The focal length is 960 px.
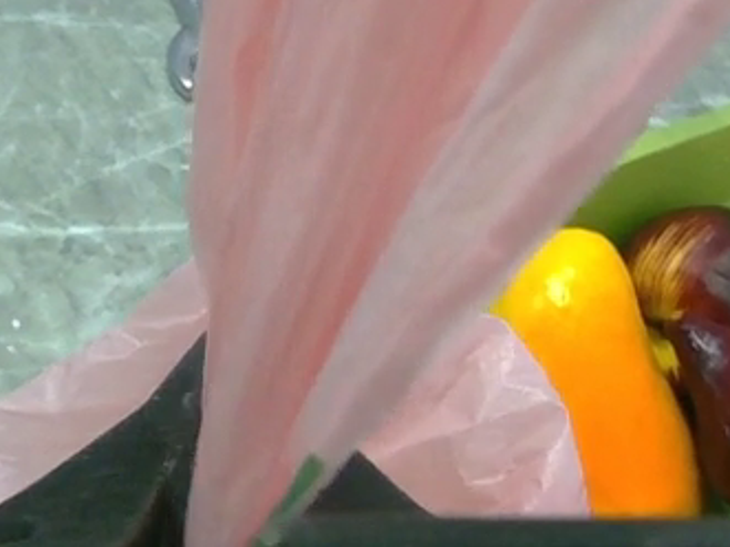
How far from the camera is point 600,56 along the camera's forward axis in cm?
7.1

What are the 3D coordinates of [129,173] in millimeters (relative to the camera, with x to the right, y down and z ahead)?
(-99, -42, 392)

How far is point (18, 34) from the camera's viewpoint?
1.441 ft

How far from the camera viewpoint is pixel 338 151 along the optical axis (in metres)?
0.074

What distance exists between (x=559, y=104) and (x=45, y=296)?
310 millimetres

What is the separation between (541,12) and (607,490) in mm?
215

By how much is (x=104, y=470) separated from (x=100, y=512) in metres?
0.012

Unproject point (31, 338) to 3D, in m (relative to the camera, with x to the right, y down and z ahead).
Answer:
(-0.121, 0.024, 0.339)

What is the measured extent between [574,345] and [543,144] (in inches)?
8.16

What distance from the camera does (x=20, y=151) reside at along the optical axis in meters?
0.394

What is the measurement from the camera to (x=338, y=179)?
0.075 meters

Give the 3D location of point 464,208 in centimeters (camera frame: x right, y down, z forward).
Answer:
(0.7, -0.5, 7.4)

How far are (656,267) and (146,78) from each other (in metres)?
0.243

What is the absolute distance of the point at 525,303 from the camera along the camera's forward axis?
28.0 centimetres

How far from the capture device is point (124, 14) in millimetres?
455

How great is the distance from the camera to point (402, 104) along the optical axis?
0.073 m

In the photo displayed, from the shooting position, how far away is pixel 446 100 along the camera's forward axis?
0.073 metres
